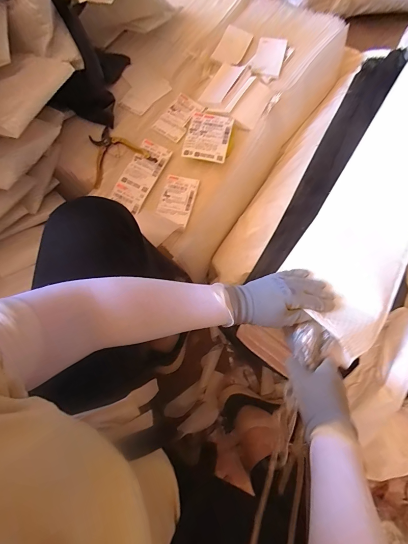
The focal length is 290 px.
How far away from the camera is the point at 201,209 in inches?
25.55

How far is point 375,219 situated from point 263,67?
20.84 inches

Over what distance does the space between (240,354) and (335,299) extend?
346mm

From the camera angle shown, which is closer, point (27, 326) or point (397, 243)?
point (27, 326)

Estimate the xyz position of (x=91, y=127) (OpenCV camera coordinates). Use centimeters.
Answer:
(-26.7, -35.0, 72.0)

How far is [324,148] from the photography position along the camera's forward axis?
26.79 inches

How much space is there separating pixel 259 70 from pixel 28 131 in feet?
1.906

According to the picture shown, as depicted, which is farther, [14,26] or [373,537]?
[14,26]

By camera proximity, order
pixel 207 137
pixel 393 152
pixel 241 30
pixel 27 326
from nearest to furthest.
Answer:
1. pixel 27 326
2. pixel 393 152
3. pixel 207 137
4. pixel 241 30

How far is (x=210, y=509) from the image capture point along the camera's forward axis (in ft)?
1.622

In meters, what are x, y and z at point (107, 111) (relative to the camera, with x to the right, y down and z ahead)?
(-0.224, -0.379, 0.704)

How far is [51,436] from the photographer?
8.37 inches

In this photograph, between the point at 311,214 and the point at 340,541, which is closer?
the point at 340,541

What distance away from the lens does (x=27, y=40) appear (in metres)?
0.575

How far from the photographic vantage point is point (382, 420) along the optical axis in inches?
20.39

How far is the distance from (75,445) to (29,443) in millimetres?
36

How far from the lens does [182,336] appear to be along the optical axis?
671mm

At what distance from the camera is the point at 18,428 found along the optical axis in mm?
197

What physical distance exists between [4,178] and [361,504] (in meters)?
0.693

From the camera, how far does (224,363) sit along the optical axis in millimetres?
734

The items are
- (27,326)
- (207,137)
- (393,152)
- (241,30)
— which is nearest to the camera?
(27,326)

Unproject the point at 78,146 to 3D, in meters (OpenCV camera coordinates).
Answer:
(-0.295, -0.300, 0.712)

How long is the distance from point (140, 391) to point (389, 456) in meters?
0.501
